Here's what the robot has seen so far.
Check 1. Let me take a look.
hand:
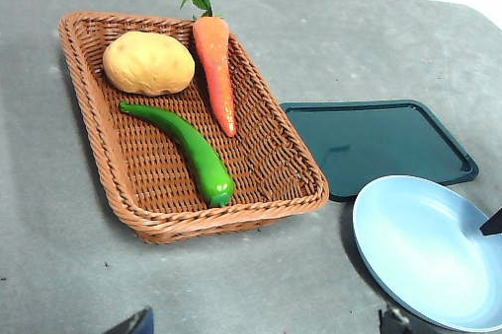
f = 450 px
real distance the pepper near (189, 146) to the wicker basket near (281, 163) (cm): 9.1
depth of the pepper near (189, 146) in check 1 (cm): 42.7
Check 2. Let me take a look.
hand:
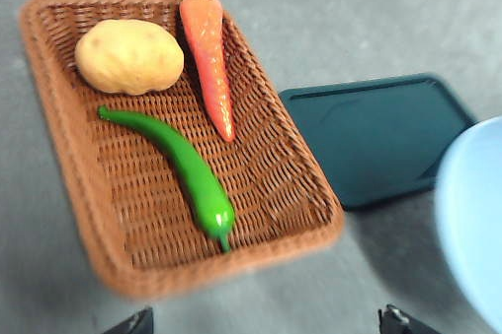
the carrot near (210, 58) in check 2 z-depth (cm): 41.9
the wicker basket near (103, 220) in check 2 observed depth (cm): 30.4
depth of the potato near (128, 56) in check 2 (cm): 38.3
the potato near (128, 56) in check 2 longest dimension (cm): 9.2
